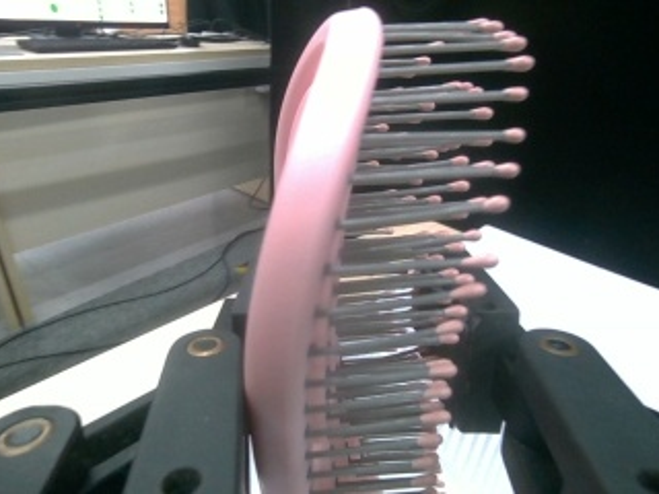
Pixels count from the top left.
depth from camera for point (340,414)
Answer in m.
About 0.077 metres from the camera.
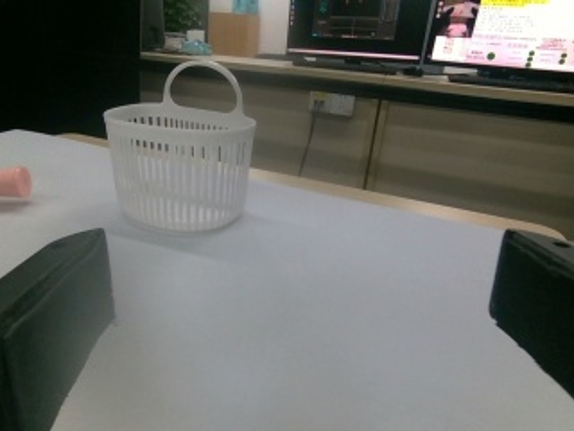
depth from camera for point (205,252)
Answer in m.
About 0.318 metres from the camera.
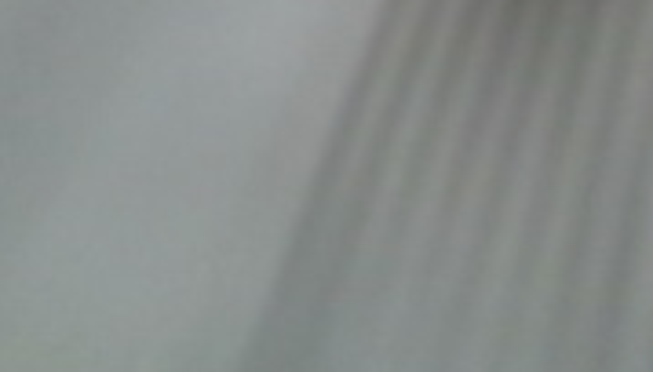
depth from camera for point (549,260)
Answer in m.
About 0.201 metres from the camera.
